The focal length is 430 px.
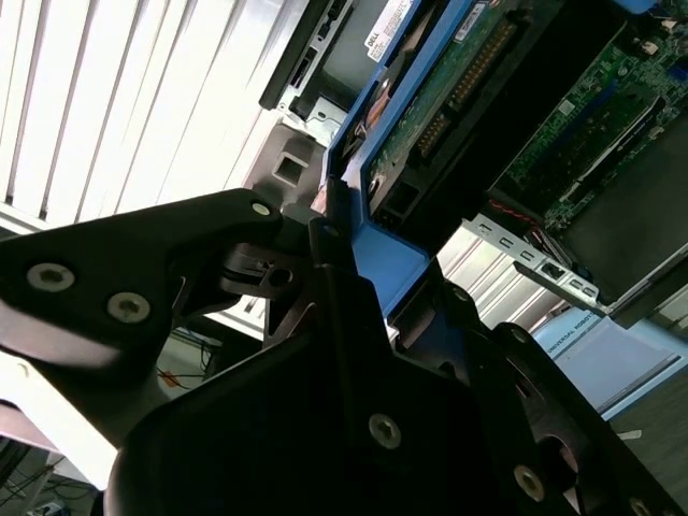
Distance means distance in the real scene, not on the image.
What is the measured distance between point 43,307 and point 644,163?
0.520 metres

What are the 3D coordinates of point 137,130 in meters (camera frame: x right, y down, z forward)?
(-0.223, -0.135, 0.458)

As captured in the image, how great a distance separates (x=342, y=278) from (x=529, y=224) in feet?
0.930

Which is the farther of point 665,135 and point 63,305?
point 665,135

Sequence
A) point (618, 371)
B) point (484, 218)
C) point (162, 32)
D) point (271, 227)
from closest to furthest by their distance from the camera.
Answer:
point (271, 227) < point (484, 218) < point (162, 32) < point (618, 371)

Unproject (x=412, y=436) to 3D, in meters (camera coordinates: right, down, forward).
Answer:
(0.011, 0.030, 0.070)

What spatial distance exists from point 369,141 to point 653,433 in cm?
251.7

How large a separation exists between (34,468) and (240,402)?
251.5 centimetres

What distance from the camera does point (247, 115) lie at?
447 millimetres

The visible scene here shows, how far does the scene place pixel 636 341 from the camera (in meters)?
0.561

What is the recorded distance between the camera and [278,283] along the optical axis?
110 millimetres

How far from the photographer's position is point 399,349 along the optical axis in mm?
127

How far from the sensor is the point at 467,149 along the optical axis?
0.118 meters

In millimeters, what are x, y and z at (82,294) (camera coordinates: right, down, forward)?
(-41, 6, 67)

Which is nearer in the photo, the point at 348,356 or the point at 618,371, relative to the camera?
the point at 348,356

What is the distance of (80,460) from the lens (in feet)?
0.219

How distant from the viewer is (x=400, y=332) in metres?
0.132

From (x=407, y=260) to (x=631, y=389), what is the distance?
65.5cm

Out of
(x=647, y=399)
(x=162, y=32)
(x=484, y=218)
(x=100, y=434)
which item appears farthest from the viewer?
(x=647, y=399)

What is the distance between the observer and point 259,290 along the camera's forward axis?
0.108m

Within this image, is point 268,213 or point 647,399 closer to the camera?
point 268,213

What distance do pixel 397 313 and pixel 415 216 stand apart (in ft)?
0.105

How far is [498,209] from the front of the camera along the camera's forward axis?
0.322 metres
